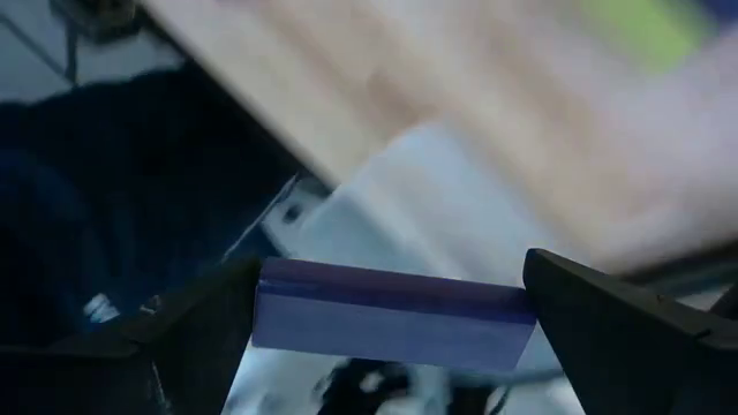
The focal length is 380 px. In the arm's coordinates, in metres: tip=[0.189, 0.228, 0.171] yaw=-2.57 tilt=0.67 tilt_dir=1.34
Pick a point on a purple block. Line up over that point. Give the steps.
Purple block: pixel (392, 314)
Spot straight below the gripper: (403, 269)
Offset right in the picture ≈ 0.004 m
Offset up in the picture ≈ 0.002 m
Picture right, in the arm's axes = (cos(yaw), sin(yaw)) = (cos(-2.57), sin(-2.57)) = (-0.841, -0.541)
Picture up, in the arm's axes = (-sin(yaw), cos(yaw)) = (0.541, -0.841)
Move = offset right × picture right + offset up × picture up = 0.004 × (-0.841, -0.541) + 0.002 × (0.541, -0.841) = (-0.002, -0.004) m
Target = tip + move = (0.189, 0.228) + (-0.002, -0.004) = (0.187, 0.224) m
Distance to move = √((-0.002)² + (-0.004)²) = 0.004 m
Already lined up (within 0.02 m)? 0.004 < 0.02, so yes
